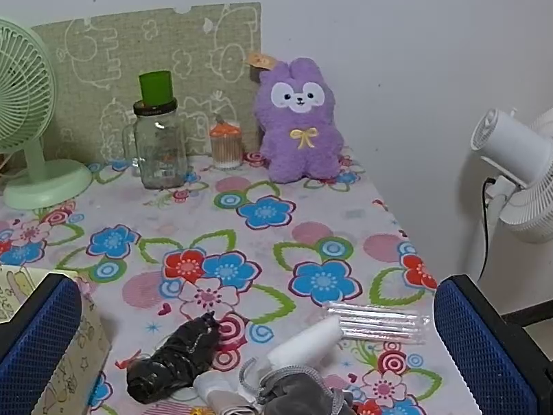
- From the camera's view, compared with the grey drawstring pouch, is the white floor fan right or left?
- right
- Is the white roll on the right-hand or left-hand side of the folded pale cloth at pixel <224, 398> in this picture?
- right
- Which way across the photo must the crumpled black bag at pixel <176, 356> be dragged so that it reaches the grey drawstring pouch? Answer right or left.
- right
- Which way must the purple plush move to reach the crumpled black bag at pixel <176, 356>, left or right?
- left
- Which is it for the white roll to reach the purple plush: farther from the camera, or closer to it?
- farther
